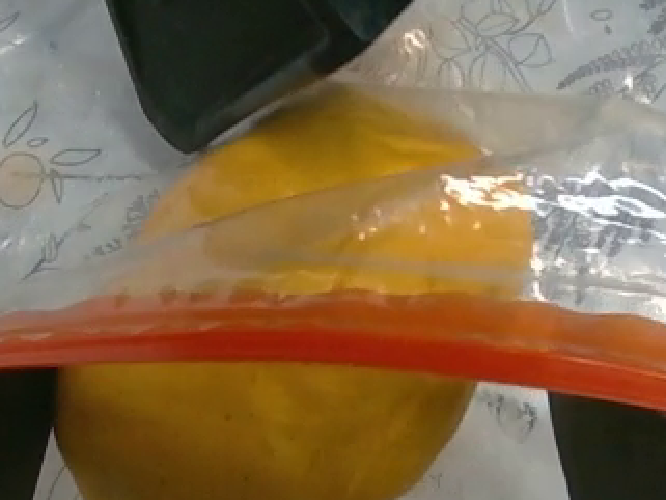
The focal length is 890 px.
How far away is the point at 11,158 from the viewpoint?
19.3 cm

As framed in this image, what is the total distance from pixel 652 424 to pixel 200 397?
0.057 m

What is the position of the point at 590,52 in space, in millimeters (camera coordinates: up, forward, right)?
(44, 201, 58)

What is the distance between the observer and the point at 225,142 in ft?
0.504

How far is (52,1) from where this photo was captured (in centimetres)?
20.4

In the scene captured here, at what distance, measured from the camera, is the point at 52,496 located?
0.175 metres

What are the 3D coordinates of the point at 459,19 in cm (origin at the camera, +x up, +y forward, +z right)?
(5.2, 20.3, 2.9)

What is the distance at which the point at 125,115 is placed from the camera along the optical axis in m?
0.196

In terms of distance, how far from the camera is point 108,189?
192 millimetres

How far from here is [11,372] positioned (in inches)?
5.00

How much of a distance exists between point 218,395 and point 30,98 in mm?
109

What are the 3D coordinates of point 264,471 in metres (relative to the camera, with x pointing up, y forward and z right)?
(-0.029, 0.119, -0.009)

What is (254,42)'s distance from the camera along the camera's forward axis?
130mm

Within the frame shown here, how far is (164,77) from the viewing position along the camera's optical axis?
5.94 inches

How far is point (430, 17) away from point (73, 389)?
12.1cm
